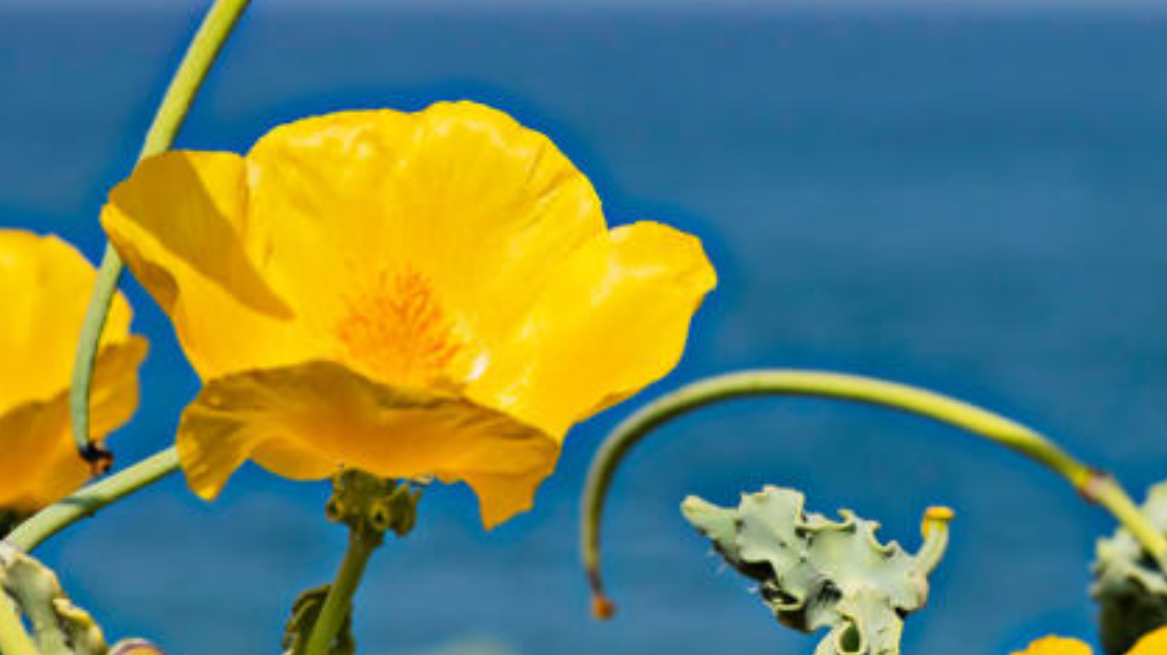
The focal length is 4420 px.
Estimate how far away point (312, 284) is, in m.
0.569
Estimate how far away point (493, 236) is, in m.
0.583
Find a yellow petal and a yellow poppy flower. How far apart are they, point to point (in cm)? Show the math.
Yellow petal: at (359, 435), depth ~ 53.3 cm
Yellow poppy flower: at (398, 298), depth ~ 57.8 cm
Offset across the image ~ 1.3 cm
Depth offset = 57.8 - 53.3 = 4.5 cm
Straight-line distance = sqrt(offset across the image**2 + depth offset**2) = sqrt(1.3**2 + 4.5**2) = 4.7 cm
